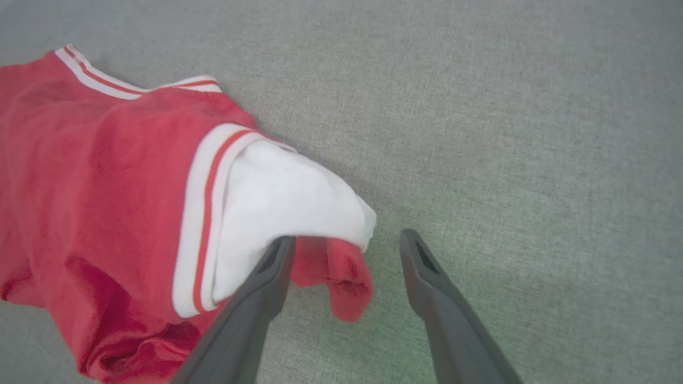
Query: How far does the camera sit from the spot at pixel (556, 102)? Round it. Tell me briefly.
Result: It's about 16 centimeters away.
Query: how far is the spot at pixel (244, 301) from the spot at pixel (501, 18) in real life
Round it. Tell me briefly.
Result: Straight line: 25 centimeters.
Query: Farther one, the spot at pixel (492, 305) or the spot at pixel (244, 301)? Tell me briefly.
Result: The spot at pixel (492, 305) is more distant.
Query: The spot at pixel (492, 305) from the spot at pixel (578, 165), distance? Round it. Tell me briefly.
Result: My estimate is 9 centimeters.
Query: Could you tell me how far apart the spot at pixel (595, 39) and the spot at pixel (556, 102) really are? Round it. Tell me briefly.
Result: ~7 centimeters
Query: What's the z-distance of the spot at pixel (578, 165) from the camera? Round it. Tell me briefly.
Result: It's about 15 centimeters away.
Query: Need depth of the spot at pixel (501, 18) from the camera. Round it. Tell me briefly.
Result: Maybe 19 centimeters.
Query: how far behind the spot at pixel (445, 328), depth-wise, is the spot at pixel (595, 39)? Round it. Tell me briefly.
Result: The spot at pixel (595, 39) is 11 centimeters farther back.
